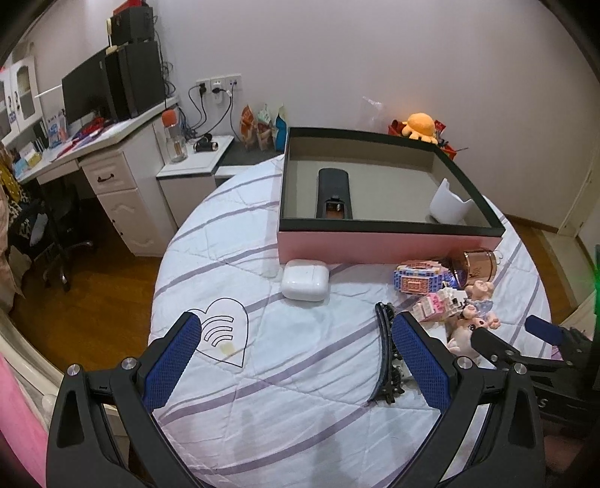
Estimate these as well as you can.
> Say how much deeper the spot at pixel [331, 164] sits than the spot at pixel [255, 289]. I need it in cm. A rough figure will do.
15 centimeters
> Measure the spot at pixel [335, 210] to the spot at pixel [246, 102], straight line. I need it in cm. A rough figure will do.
105 centimeters
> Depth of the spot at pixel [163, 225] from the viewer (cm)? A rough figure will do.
103 centimeters
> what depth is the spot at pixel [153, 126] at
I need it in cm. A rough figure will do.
81 centimeters
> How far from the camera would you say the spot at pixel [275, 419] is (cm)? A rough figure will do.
14 centimeters
